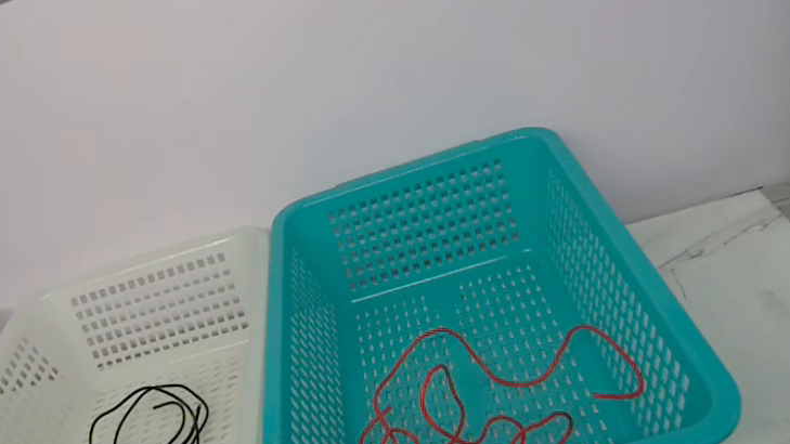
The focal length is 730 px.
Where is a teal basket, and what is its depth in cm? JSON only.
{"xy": [480, 240], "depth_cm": 68.7}
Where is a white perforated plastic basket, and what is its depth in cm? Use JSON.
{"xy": [163, 322], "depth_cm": 71.9}
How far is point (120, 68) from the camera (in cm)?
65.2
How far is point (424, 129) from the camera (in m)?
0.668
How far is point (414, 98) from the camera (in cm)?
65.5
